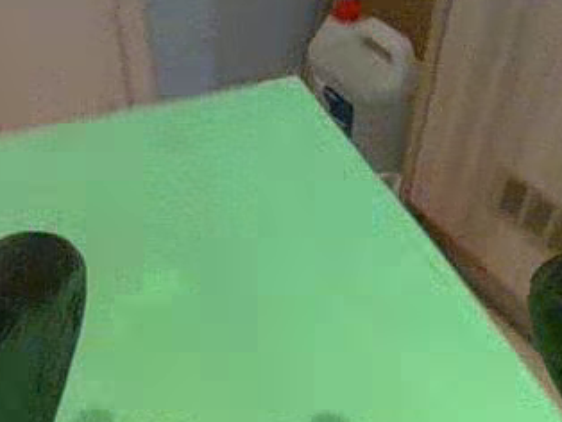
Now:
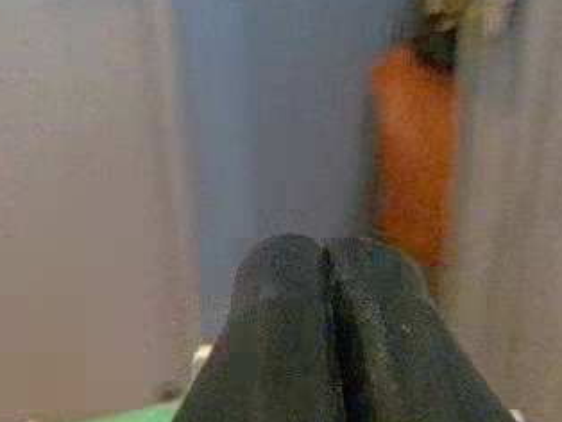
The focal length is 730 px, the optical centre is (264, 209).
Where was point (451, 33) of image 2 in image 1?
out of view
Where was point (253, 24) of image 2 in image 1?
out of view
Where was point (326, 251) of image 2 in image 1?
on the gripper
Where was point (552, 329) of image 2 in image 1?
[557, 59]
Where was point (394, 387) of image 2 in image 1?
on the gripper
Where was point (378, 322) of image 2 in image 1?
on the gripper
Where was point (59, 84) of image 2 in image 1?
out of view
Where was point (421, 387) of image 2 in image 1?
on the gripper
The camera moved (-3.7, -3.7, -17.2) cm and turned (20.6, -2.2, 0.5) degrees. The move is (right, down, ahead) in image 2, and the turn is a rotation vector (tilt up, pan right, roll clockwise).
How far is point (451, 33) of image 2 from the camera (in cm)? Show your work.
In image 1: out of view, so can't triangulate
Depth by eye ≈ 93.3 cm
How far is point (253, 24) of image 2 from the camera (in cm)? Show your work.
In image 1: out of view, so can't triangulate
Depth by eye ≈ 95.3 cm
